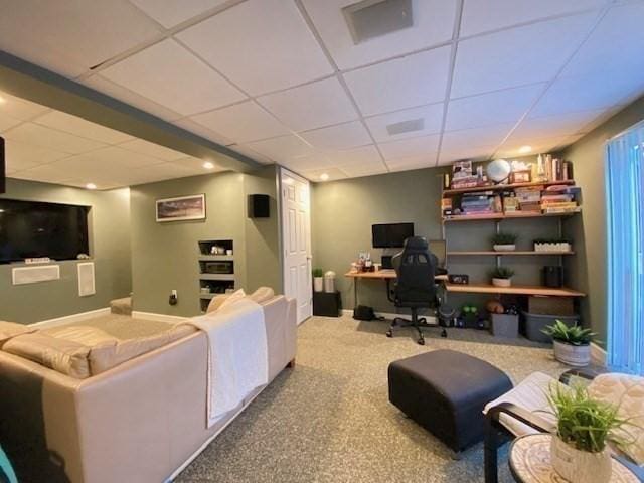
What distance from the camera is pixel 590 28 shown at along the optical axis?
4.68 feet

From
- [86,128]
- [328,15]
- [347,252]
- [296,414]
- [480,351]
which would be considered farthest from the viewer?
[347,252]

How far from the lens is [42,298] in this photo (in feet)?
14.3

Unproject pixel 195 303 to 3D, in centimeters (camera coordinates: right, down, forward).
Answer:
(-208, 102, 445)

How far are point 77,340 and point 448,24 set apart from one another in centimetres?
365

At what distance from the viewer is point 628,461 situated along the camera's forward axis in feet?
3.38

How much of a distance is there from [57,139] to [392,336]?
4349 mm

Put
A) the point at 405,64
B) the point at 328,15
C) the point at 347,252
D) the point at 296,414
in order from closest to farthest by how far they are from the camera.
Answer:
the point at 328,15, the point at 405,64, the point at 296,414, the point at 347,252

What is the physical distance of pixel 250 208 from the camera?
3791mm

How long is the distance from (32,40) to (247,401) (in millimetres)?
2583

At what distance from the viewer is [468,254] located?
3.90m

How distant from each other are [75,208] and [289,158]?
14.7 feet

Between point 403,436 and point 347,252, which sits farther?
point 347,252

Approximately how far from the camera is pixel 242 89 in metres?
1.89

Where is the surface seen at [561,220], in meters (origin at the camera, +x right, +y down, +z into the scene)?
(3.15, -0.27, 3.55)

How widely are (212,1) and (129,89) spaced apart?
1.06 m

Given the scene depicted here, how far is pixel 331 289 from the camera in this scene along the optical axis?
477 cm

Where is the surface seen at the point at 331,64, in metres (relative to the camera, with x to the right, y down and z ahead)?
(0.06, -1.09, 1.66)

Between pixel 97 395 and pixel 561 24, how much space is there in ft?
9.20

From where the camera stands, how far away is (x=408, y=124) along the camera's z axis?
8.41ft

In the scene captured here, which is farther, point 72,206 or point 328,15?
point 72,206

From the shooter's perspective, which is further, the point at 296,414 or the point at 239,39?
the point at 296,414

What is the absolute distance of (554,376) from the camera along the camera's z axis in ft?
7.94
